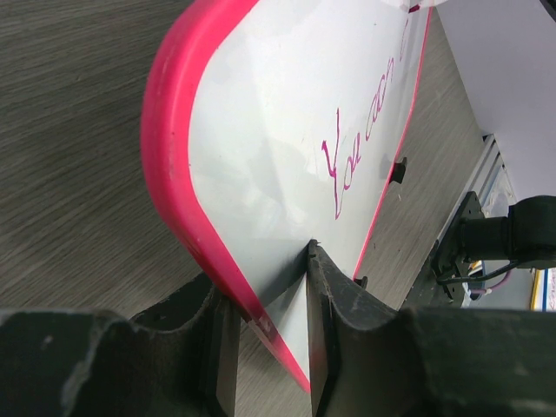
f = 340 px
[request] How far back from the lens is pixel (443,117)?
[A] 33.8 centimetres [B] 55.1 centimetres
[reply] [B] 55.1 centimetres
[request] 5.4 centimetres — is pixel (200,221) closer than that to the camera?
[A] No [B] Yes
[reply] [A] No
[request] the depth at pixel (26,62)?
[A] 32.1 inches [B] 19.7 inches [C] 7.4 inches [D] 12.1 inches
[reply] [C] 7.4 inches
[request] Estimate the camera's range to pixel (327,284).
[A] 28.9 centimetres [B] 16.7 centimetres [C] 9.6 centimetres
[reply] [C] 9.6 centimetres
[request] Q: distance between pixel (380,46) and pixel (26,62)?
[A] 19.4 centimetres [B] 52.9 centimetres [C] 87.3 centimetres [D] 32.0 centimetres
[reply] [A] 19.4 centimetres
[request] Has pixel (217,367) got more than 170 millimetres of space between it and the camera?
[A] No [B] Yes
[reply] [A] No
